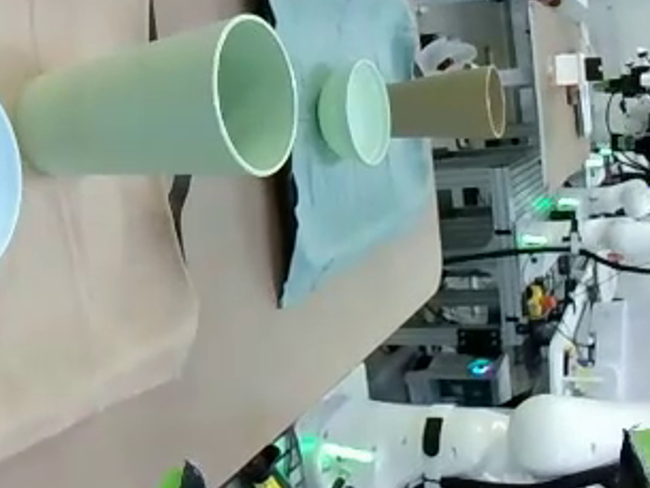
So how far away from us is the light green cup at (152,103) in this picture? Write numbers in words.
Answer: Forty-one centimetres.
Ranking point (156,88) and point (139,310) by distance from the camera, which comes out farther?
Answer: Point (139,310).
Depth reading at point (314,109)? Write numbers in words.
Answer: Eighty-nine centimetres.
Please tell me whether point (495,118) or point (111,209) is farther from the camera.
Answer: Point (495,118).
